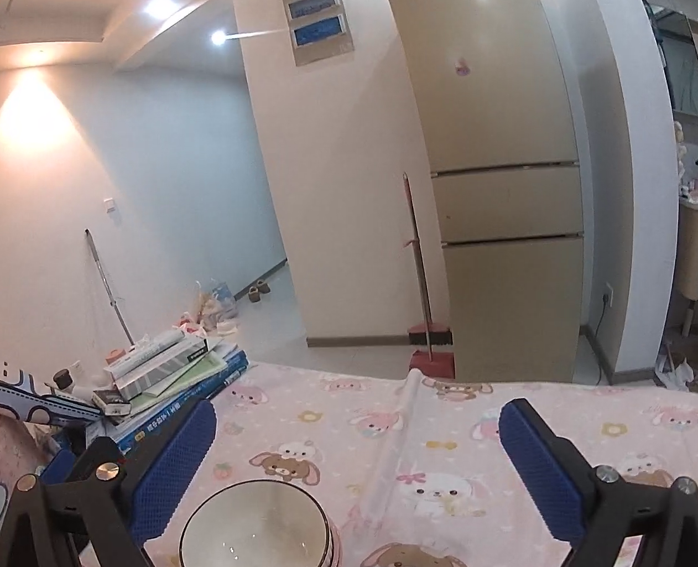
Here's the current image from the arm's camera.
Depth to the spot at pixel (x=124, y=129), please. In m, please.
Roughly 2.04 m.
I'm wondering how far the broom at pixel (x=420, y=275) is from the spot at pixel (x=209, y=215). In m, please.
Roughly 2.28 m.
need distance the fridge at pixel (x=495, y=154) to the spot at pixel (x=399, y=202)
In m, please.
Roughly 0.68 m.
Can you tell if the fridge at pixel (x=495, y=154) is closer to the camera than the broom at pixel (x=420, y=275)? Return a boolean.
True
